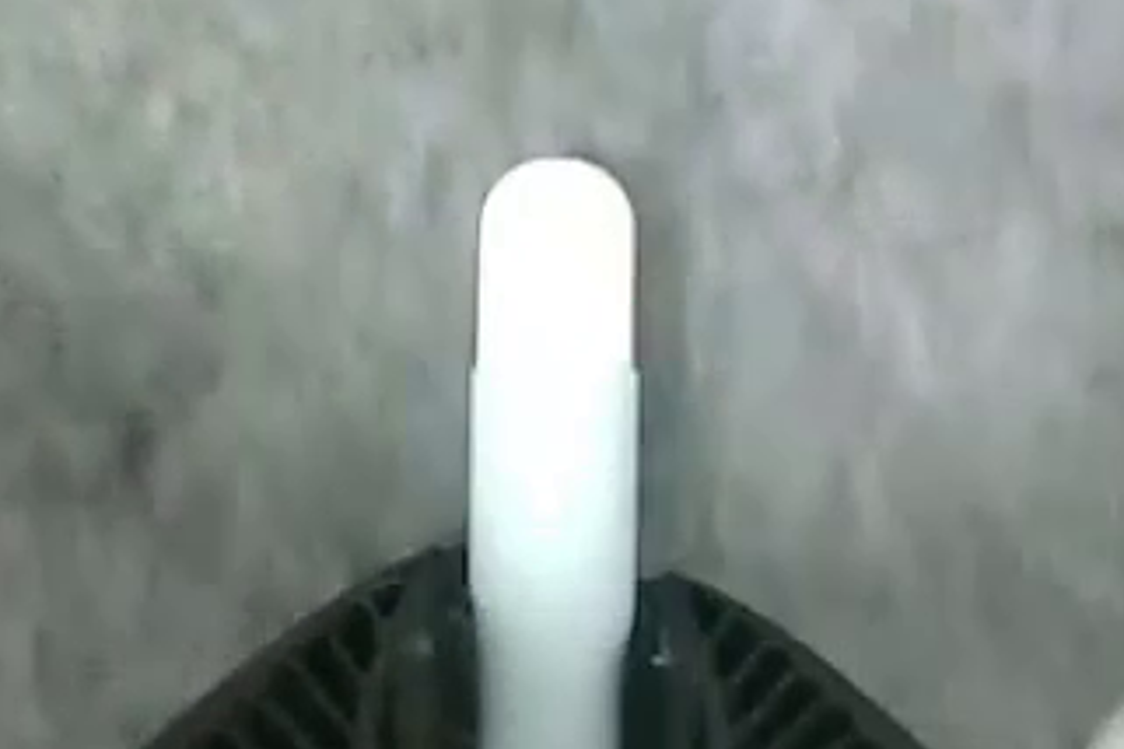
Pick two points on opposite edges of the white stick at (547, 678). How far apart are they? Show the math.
Actual size ≈ 1.1 cm
Endpoints: (476, 678), (620, 679)
Apparent size = sqrt((620 - 476)^2 + (679 - 678)^2) = 144 px
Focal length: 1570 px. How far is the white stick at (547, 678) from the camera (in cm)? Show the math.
Depth = focal length * actual size / apparent size = 1570 * 1.1 / 144 = 12.0 cm
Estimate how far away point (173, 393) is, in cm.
11.8
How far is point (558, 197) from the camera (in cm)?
11.6
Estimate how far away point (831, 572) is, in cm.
12.5
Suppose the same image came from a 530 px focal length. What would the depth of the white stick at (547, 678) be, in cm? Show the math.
Depth = focal length * actual size / apparent size = 530 * 1.1 / 144 = 4.0 cm
